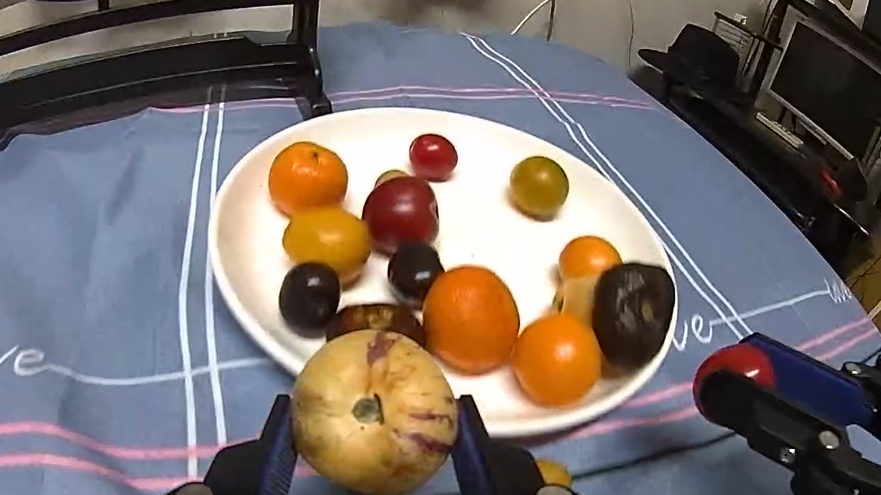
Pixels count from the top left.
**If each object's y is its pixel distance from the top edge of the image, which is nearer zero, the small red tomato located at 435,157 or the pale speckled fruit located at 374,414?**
The small red tomato

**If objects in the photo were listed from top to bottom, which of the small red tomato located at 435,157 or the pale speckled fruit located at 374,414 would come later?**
The pale speckled fruit

